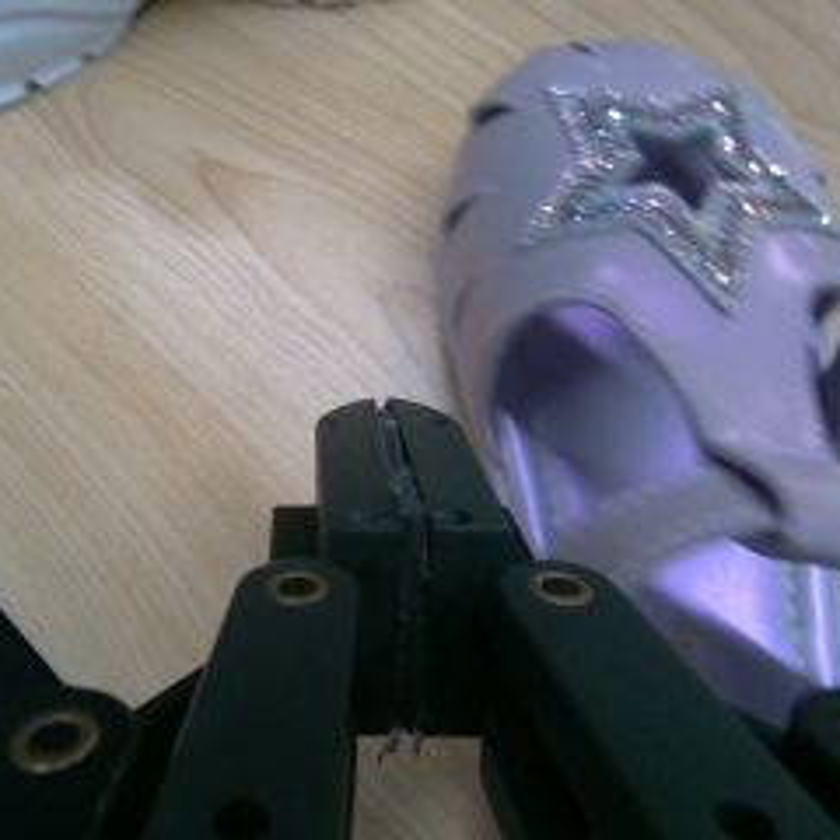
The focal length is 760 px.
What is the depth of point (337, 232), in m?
0.175
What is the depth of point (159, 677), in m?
0.148
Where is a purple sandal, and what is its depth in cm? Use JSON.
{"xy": [649, 274], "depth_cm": 11.2}
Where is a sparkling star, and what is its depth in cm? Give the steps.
Position in the image: (670, 180)
Edges: (576, 150), (825, 233)
Size in pixels = √((825 − 576)² + (233 − 150)²) = 262 px
Real size ≈ 3.9 cm
Distance = focal length × real size / size in pixels = 760 × 3.9 / 262 = 11.3 cm
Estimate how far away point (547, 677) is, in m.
0.061
